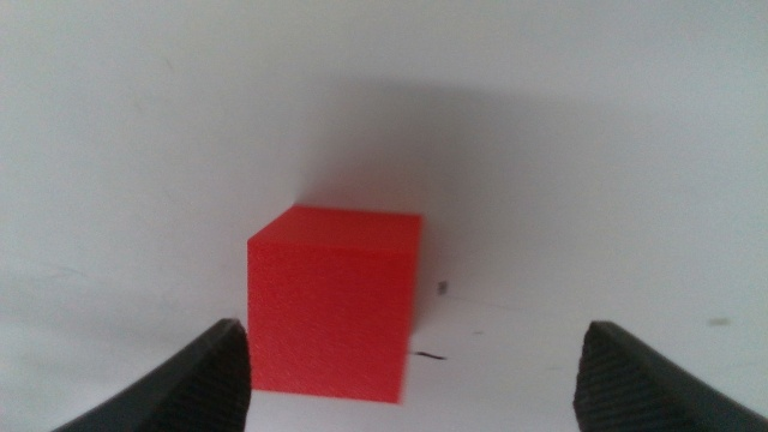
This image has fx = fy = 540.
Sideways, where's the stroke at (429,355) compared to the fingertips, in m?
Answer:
0.011 m right
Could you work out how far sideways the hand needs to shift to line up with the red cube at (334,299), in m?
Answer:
0.020 m left
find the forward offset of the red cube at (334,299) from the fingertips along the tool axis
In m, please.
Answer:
Roughly 0.035 m
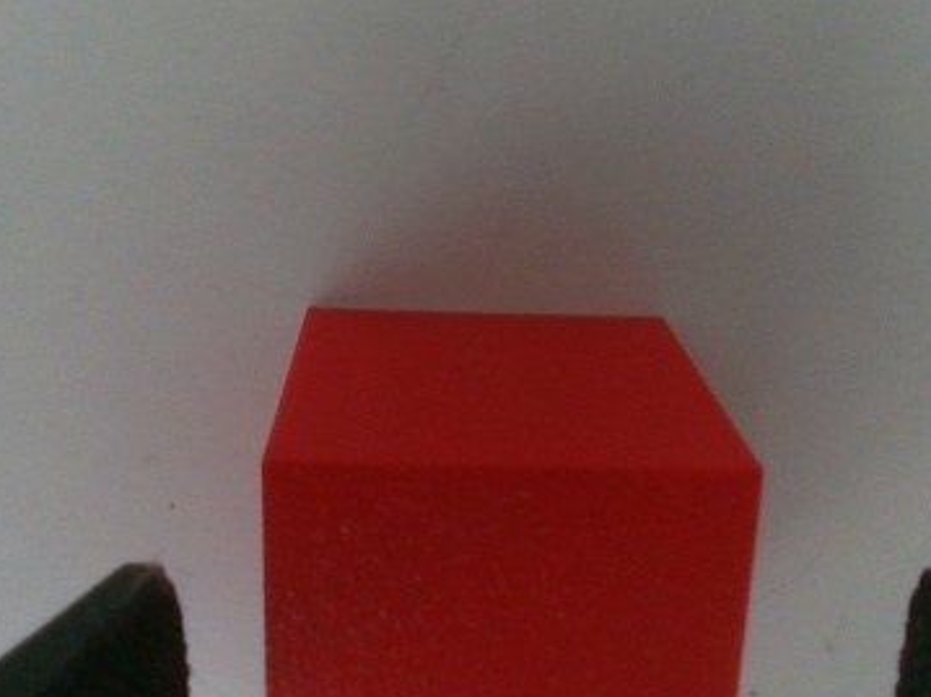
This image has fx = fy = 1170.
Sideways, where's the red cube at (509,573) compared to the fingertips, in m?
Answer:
0.003 m left
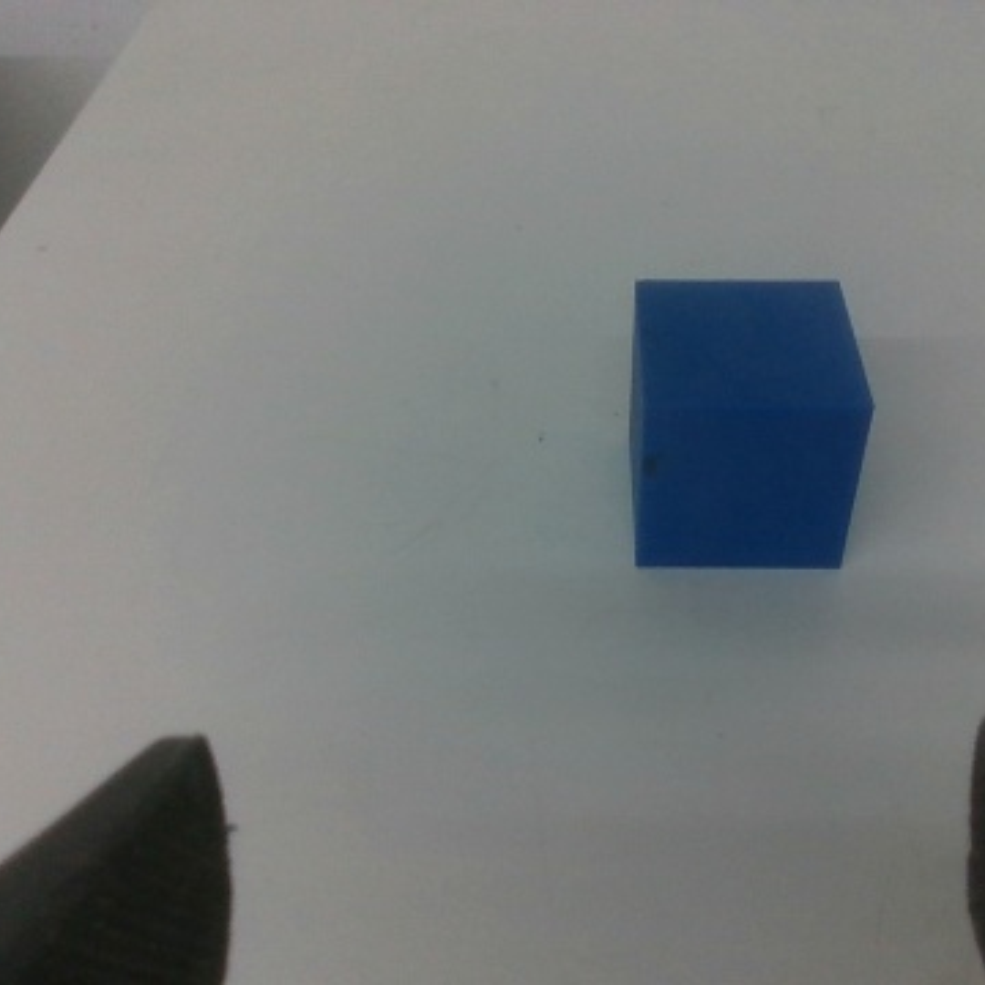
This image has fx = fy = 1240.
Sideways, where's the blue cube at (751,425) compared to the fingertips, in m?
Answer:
0.034 m right
